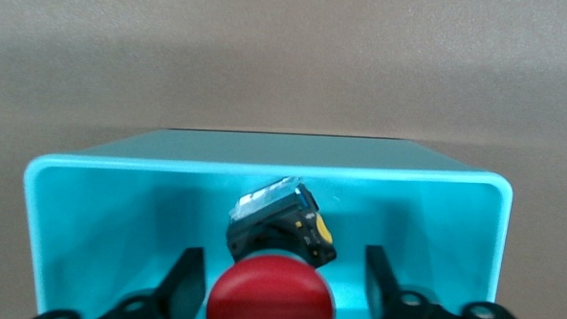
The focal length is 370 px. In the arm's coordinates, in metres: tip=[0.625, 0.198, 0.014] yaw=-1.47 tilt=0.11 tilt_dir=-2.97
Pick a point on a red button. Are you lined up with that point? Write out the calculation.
Red button: pixel (272, 309)
Spot straight below the gripper: (288, 237)
Offset right in the image ≈ 0.000 m
Offset up in the image ≈ 0.021 m, after correcting for the viewing angle (in raw pixels, the point is below the landing spot)
Image right, in the arm's axes = (cos(yaw), sin(yaw)) = (cos(-1.47), sin(-1.47)) = (0.101, -0.995)
Image up, in the arm's axes = (-sin(yaw), cos(yaw)) = (0.995, 0.101)
Move = offset right × image right + offset up × image up = 0.000 × (0.101, -0.995) + 0.021 × (0.995, 0.101) = (0.021, 0.002) m
Goal = tip + move = (0.625, 0.198) + (0.021, 0.002) = (0.646, 0.200) m
Length of the move = √(0.021² + 0.002²) = 0.021 m
Lined up (within 0.02 m)? 0.021 ≥ 0.02, so no
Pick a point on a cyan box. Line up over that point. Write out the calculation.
Cyan box: pixel (267, 166)
Spot straight below the gripper: (288, 237)
Offset right in the image ≈ -0.001 m
Offset up in the image ≈ 0.059 m
Image right, in the arm's axes = (cos(yaw), sin(yaw)) = (cos(-1.47), sin(-1.47)) = (0.101, -0.995)
Image up, in the arm's axes = (-sin(yaw), cos(yaw)) = (0.995, 0.101)
Move = offset right × image right + offset up × image up = -0.001 × (0.101, -0.995) + 0.059 × (0.995, 0.101) = (0.059, 0.007) m
Goal = tip + move = (0.625, 0.198) + (0.059, 0.007) = (0.684, 0.205) m
Length of the move = √(0.059² + 0.007²) = 0.059 m
Lined up to begin with (within 0.02 m)? 0.059 ≥ 0.02, so no
